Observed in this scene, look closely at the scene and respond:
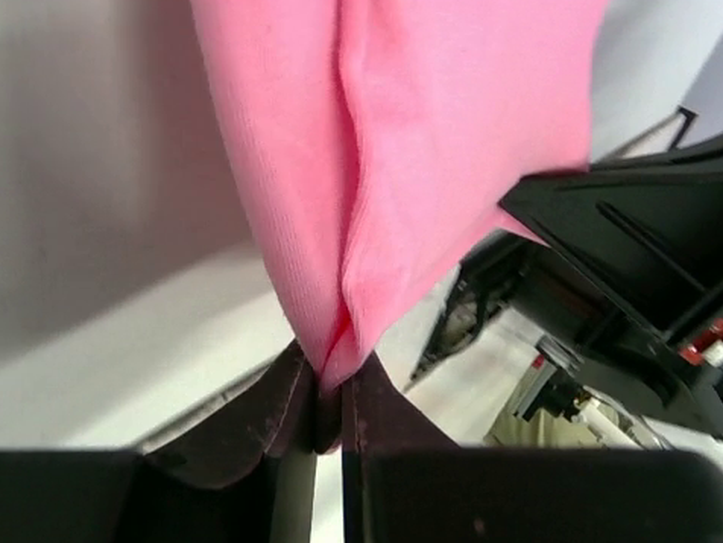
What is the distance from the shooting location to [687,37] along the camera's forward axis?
1.335 feet

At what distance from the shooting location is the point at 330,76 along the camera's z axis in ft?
0.383

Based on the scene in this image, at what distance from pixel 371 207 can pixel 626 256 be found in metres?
0.138

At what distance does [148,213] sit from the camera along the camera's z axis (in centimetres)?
13.3

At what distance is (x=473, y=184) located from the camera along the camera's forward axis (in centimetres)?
19.5

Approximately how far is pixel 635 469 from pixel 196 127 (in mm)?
116

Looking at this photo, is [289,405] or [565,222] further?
[565,222]

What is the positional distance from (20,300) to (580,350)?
322 millimetres

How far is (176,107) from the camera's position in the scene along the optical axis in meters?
0.122

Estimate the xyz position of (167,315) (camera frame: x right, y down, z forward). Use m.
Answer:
(-0.053, 0.012, 0.160)

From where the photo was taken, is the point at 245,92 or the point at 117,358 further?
the point at 117,358

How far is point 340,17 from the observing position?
0.384 ft

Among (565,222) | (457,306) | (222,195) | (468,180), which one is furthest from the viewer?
(457,306)

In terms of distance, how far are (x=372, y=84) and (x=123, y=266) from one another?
0.070 m

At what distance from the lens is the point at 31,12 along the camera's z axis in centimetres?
9.0

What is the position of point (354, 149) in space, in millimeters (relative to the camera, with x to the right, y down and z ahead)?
(-1, -25, 124)

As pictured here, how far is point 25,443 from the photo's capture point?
0.147 m

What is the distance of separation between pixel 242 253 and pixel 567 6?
0.127m

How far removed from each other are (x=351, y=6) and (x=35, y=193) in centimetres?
7.0

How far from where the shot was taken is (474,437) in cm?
87.6

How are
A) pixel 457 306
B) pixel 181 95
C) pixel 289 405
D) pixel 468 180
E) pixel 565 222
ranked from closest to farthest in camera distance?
1. pixel 289 405
2. pixel 181 95
3. pixel 468 180
4. pixel 565 222
5. pixel 457 306

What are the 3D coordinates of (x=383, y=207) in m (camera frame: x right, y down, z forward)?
(0.005, -0.014, 0.131)
